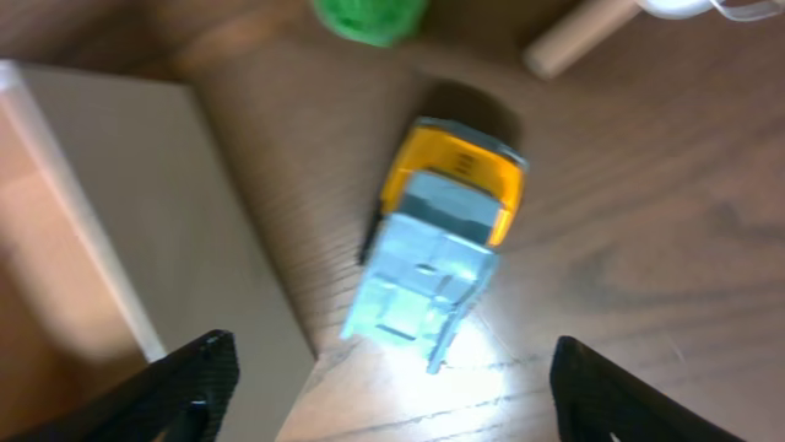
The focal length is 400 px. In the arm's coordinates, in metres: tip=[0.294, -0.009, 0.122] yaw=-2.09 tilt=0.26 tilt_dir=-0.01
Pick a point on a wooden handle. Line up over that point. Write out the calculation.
Wooden handle: pixel (597, 17)
Going straight down, the gripper lands at: (409, 277)
Error right in the picture ≈ 0.080 m
Error up in the picture ≈ 0.107 m
Picture right, in the arm's axes = (cos(yaw), sin(yaw)) = (cos(-2.09), sin(-2.09)) = (-0.496, -0.868)
Picture up, in the arm's axes = (-sin(yaw), cos(yaw)) = (0.868, -0.496)
Move = error right × picture right + error up × picture up = 0.080 × (-0.496, -0.868) + 0.107 × (0.868, -0.496) = (0.053, -0.123) m
Goal = tip + move = (0.294, -0.009) + (0.053, -0.123) = (0.347, -0.132) m
Distance to move = √(0.053² + (-0.123)²) = 0.134 m
Lined up already (within 0.02 m)? 0.134 ≥ 0.02, so no
